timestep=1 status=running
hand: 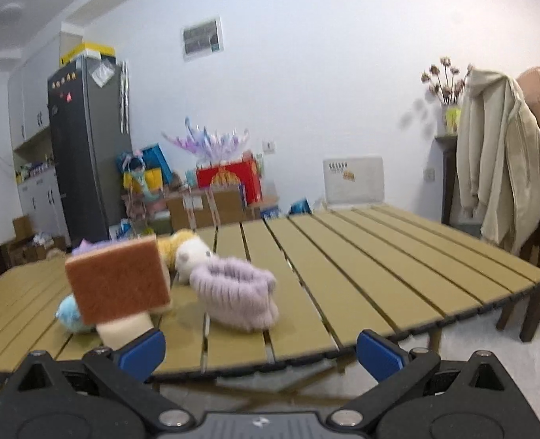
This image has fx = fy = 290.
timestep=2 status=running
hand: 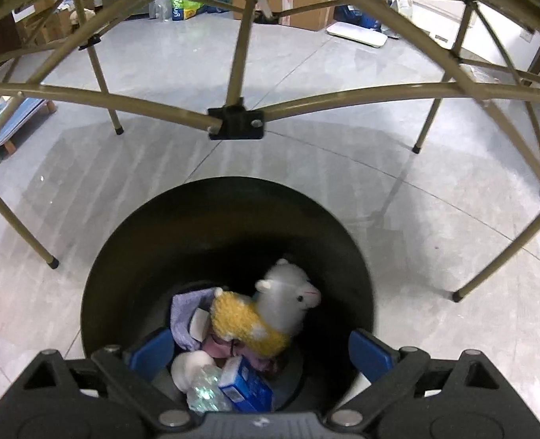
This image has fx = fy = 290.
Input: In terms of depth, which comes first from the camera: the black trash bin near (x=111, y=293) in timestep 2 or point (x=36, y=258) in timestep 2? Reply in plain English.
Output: The closer one is the black trash bin near (x=111, y=293) in timestep 2.
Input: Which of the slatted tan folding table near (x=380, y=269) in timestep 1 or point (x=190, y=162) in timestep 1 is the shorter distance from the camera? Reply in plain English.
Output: The slatted tan folding table near (x=380, y=269) in timestep 1, it seems.
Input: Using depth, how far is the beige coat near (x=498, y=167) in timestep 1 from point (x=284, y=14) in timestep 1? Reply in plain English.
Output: My estimate is 1.96 meters.
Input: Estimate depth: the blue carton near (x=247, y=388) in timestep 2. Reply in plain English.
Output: The depth is 0.29 meters.
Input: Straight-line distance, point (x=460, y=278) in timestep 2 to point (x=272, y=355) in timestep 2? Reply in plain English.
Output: I'd say 0.45 meters.
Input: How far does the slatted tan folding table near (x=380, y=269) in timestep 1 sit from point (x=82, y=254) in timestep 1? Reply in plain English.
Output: I'd say 0.36 meters.
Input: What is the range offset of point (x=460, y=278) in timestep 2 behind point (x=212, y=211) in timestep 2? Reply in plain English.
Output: Approximately 0.23 meters.
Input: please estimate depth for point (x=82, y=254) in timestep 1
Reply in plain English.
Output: Roughly 0.25 meters.
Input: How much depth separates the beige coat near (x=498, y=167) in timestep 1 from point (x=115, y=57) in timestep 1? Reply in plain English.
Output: Looks like 1.55 meters.
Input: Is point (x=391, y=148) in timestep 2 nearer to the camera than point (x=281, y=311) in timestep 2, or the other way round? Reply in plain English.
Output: Point (x=281, y=311) in timestep 2 is closest.
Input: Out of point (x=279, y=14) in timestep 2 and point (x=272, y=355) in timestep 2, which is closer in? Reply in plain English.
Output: Point (x=272, y=355) in timestep 2 is closest.
